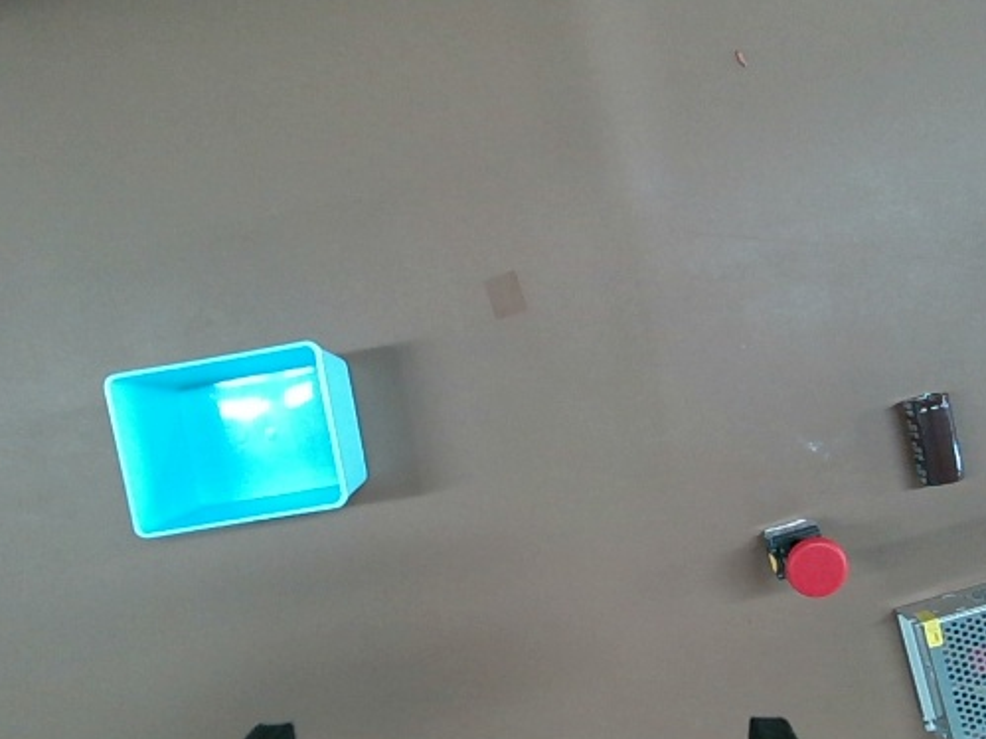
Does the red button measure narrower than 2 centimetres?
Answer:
no
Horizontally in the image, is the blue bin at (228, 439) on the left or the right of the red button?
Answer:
left
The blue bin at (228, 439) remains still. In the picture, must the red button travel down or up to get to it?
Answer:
up
